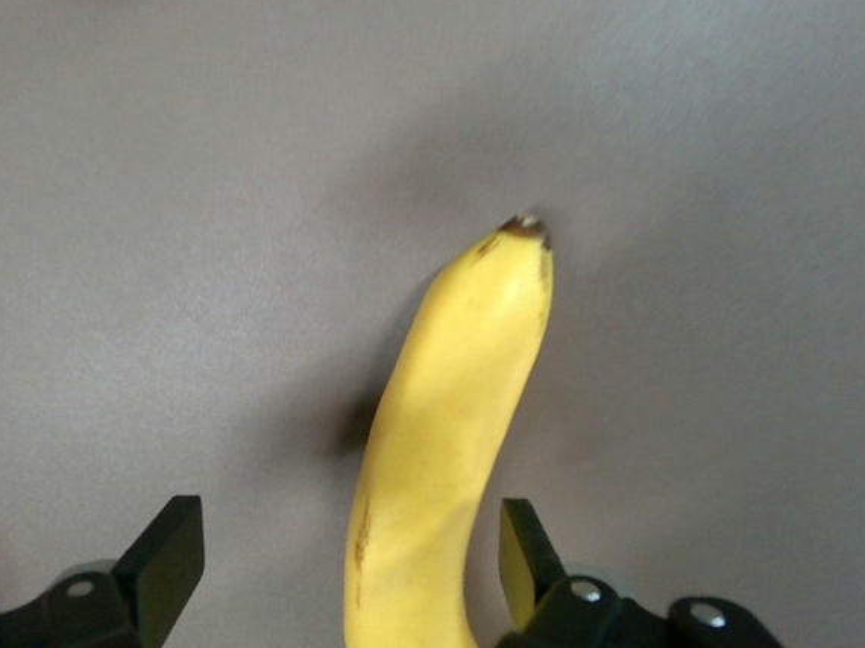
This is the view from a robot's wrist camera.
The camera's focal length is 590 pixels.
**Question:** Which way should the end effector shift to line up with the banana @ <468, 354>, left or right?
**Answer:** Right, judging by the image.

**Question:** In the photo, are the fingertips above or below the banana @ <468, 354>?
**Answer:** In the photo, the fingertips are below the banana @ <468, 354>.

